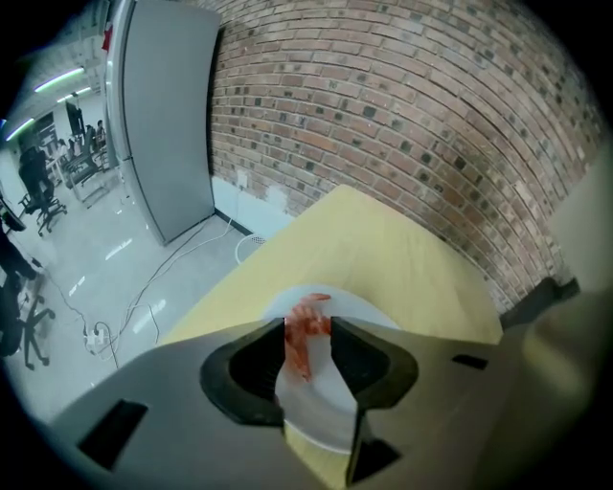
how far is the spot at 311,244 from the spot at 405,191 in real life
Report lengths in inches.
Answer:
20.8 inches
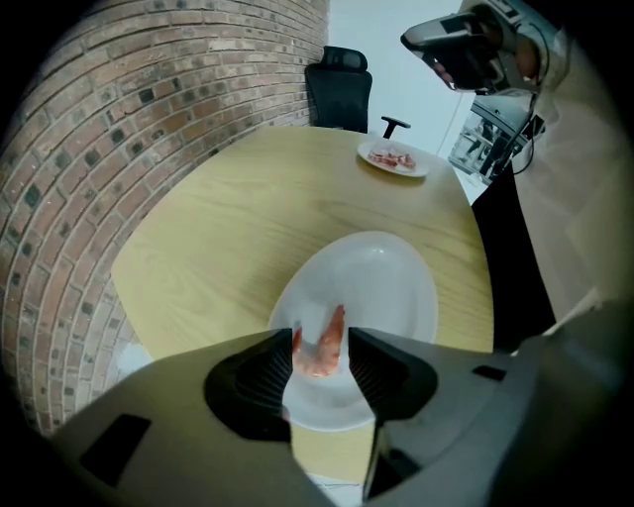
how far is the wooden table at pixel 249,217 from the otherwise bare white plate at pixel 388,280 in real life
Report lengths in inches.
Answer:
7.1 inches
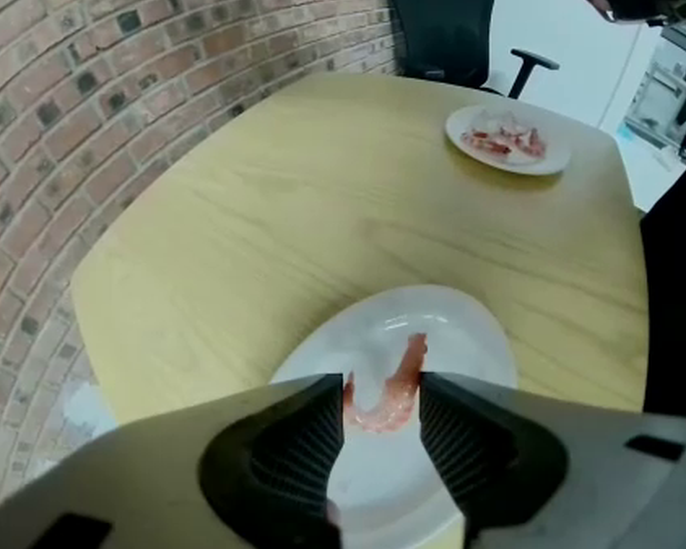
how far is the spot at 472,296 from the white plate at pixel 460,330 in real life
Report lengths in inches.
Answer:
1.2 inches
